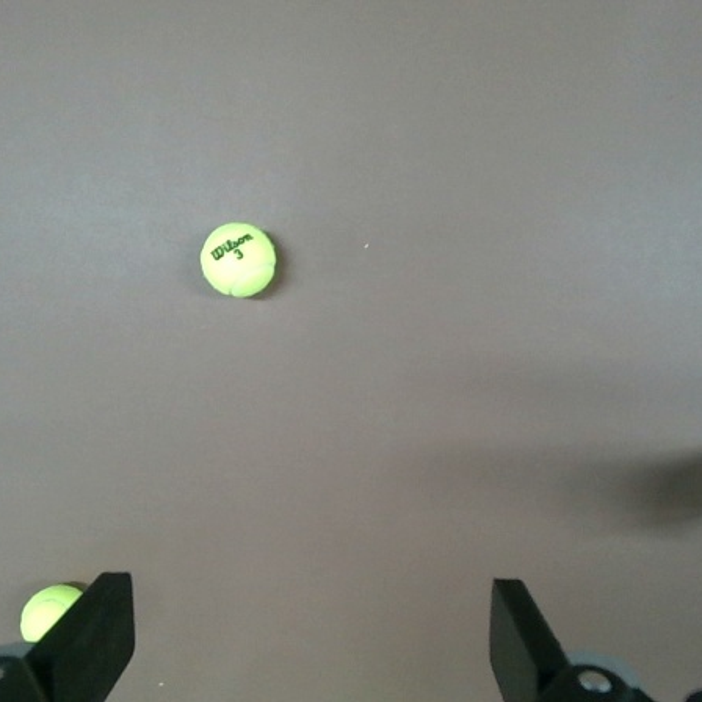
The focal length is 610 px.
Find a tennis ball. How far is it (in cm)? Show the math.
Position in the image: (237, 257)
Edge pixels: (201, 260), (275, 260)
Size in pixels = 275 - 201 = 74 px
True size ≈ 6.7 cm
Depth = focal length × true size / size in pixels = 610 × 6.7 / 74 = 55.2 cm
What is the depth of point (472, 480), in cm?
63.5
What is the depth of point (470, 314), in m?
0.609
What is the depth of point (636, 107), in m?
0.578
